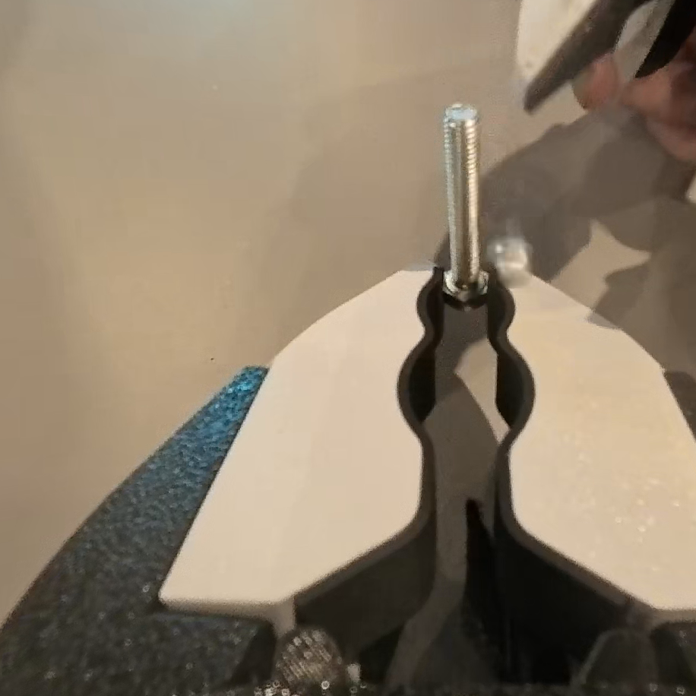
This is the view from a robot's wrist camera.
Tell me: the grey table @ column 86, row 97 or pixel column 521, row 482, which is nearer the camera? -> Pixel column 521, row 482.
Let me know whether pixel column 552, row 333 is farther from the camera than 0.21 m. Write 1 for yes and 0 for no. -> 0
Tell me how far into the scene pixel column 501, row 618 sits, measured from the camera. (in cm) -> 14 cm.
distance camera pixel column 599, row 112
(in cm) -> 21 cm.
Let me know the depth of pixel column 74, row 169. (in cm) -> 24 cm.
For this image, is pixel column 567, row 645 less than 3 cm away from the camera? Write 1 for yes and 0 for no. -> 0
